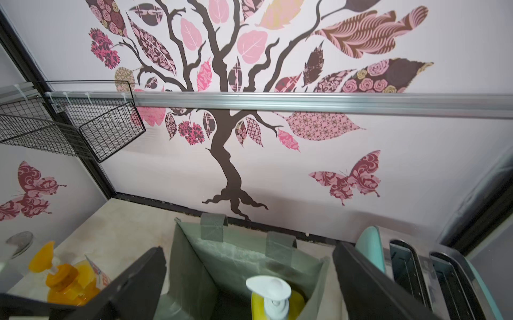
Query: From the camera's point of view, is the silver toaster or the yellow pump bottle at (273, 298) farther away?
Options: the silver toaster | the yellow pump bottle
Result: the silver toaster
